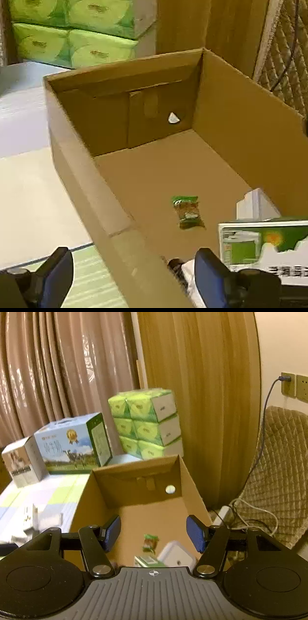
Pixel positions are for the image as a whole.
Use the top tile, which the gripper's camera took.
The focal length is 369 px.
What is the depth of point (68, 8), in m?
0.579
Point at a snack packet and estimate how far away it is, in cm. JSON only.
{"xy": [187, 212], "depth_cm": 40.2}
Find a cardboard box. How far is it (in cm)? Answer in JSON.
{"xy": [249, 128], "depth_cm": 42.2}
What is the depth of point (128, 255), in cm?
26.5
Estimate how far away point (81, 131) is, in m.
0.439
